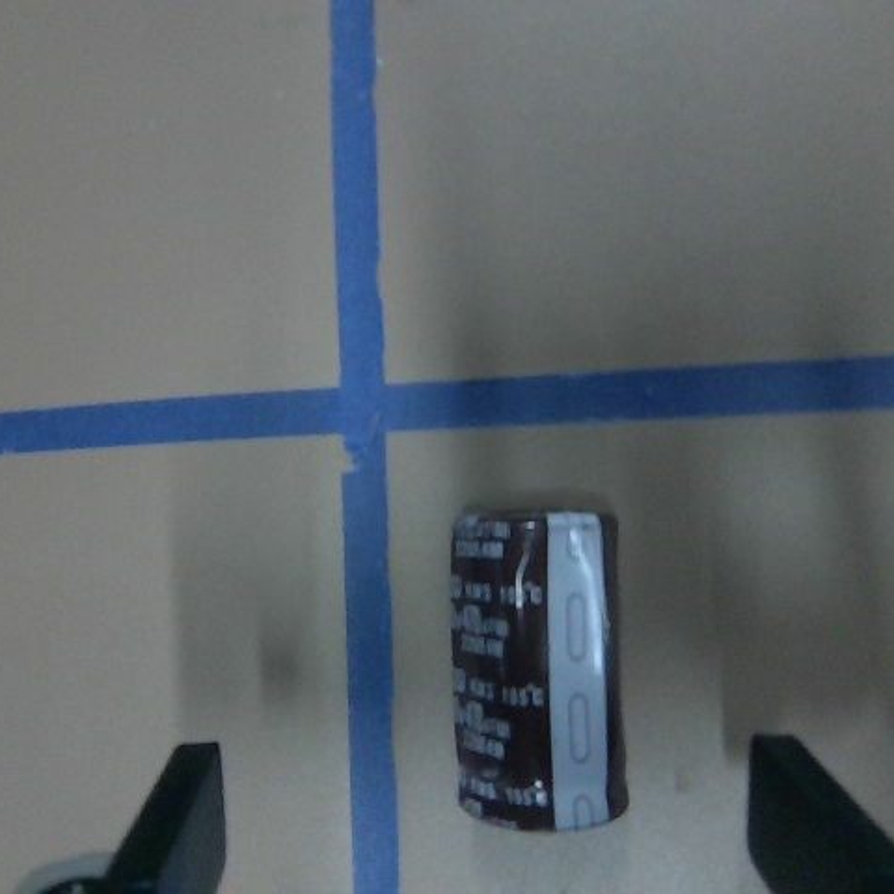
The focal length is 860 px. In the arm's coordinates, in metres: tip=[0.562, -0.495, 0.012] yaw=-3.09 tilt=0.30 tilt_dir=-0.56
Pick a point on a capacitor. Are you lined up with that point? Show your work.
Capacitor: pixel (539, 669)
Going straight down, the gripper lands at: (477, 759)
Gap right in the image: about 0.014 m
Gap up in the image: about 0.020 m
Image right, in the arm's axes = (cos(yaw), sin(yaw)) = (cos(-3.09), sin(-3.09)) = (-0.999, -0.052)
Image up, in the arm's axes = (-sin(yaw), cos(yaw)) = (0.052, -0.999)
Move = gap right * image right + gap up * image up = 0.014 * (-0.999, -0.052) + 0.020 * (0.052, -0.999) = (-0.013, -0.021) m
Goal = tip + move = (0.562, -0.495) + (-0.013, -0.021) = (0.549, -0.516) m
Distance to move = sqrt((-0.013)^2 + (-0.021)^2) = 0.025 m
Lined up (within 0.02 m)? 0.025 >= 0.02, so no
